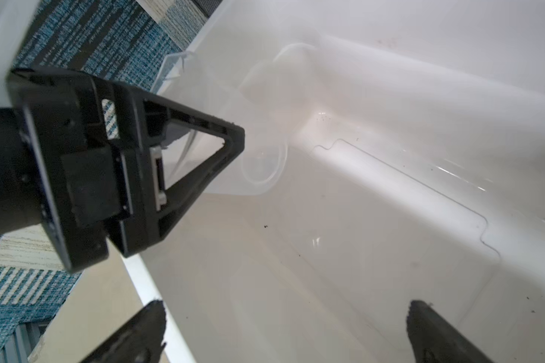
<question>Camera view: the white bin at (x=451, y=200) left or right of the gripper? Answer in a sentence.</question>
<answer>To bring the tool in line with the white bin at (x=451, y=200), nudge it right.</answer>
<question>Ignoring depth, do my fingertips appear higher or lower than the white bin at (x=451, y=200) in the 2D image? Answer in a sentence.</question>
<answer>In the 2D image, the fingertips appear lower than the white bin at (x=451, y=200).</answer>
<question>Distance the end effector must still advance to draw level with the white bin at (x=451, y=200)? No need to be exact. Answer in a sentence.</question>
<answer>The forward offset of the white bin at (x=451, y=200) from the gripper's fingertips along the gripper's axis is 6 inches.</answer>
